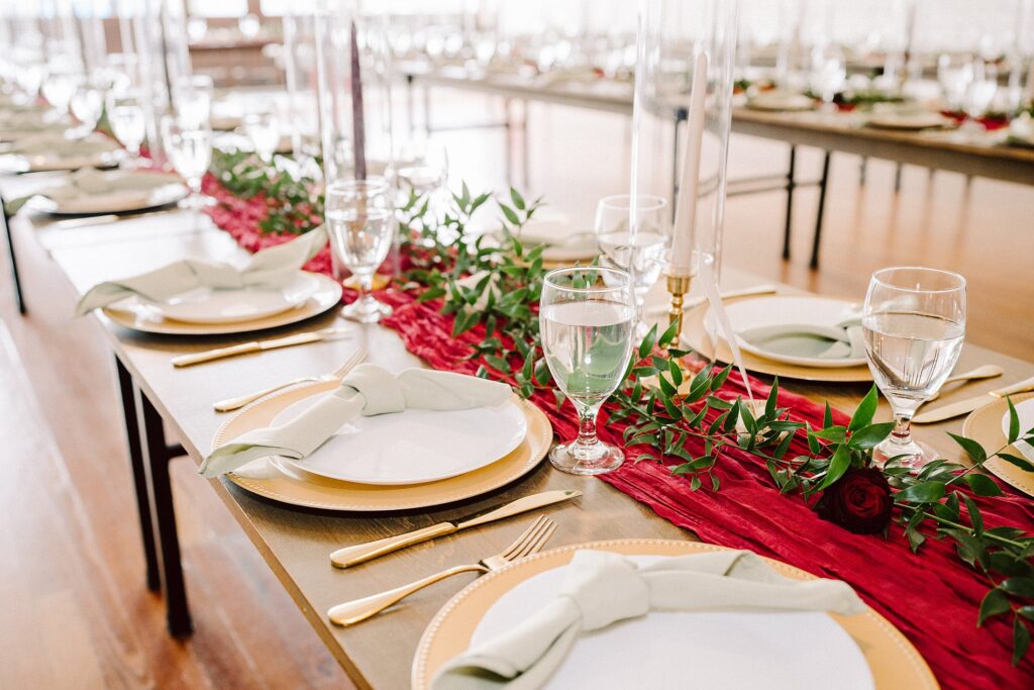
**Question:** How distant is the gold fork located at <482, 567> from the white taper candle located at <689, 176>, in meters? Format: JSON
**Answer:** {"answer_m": 0.496}

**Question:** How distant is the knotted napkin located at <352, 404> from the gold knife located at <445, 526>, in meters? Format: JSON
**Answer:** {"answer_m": 0.200}

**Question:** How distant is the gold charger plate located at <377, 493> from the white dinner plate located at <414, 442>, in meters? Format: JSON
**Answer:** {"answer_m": 0.092}

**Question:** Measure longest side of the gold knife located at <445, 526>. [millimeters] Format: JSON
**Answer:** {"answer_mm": 235}

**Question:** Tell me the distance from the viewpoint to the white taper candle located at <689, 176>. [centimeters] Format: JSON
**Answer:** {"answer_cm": 153.5}

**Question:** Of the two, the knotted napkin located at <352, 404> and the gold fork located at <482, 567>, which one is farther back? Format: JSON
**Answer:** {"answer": "knotted napkin"}

